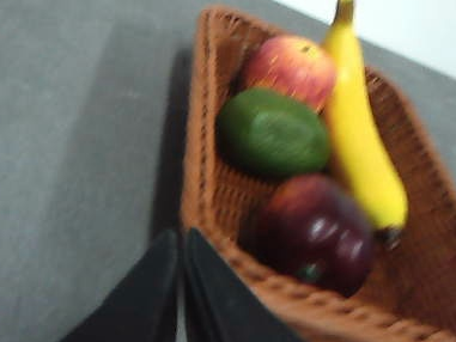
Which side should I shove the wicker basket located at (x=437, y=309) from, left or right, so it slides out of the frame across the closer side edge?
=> left
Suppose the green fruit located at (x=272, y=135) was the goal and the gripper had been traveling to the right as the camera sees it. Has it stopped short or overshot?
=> stopped short
